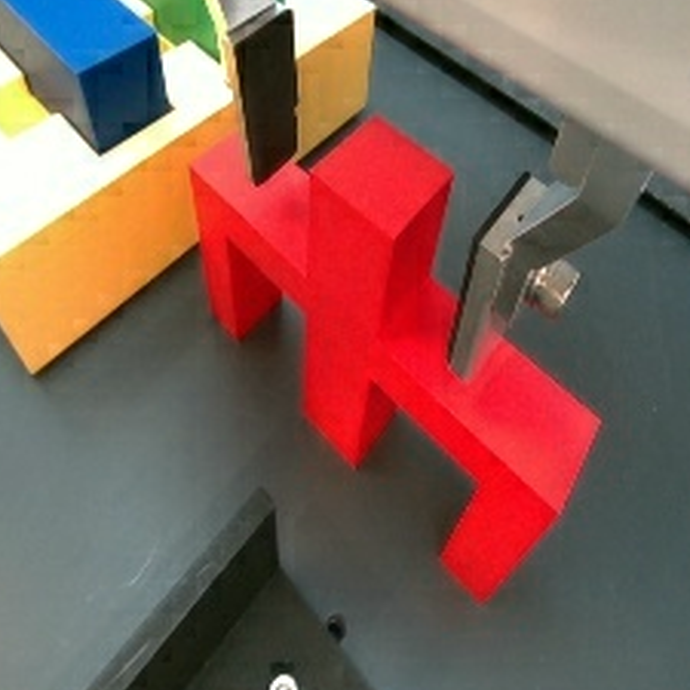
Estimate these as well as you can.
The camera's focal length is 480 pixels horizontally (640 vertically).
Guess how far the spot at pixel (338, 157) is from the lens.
Around 13.8 cm.
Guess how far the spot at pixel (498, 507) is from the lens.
Around 14.6 cm.
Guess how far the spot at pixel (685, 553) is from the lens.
Around 19.9 cm.
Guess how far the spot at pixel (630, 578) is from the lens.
Around 19.2 cm.
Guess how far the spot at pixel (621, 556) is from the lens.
Around 19.6 cm.
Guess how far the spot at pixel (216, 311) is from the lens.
Around 23.0 cm.
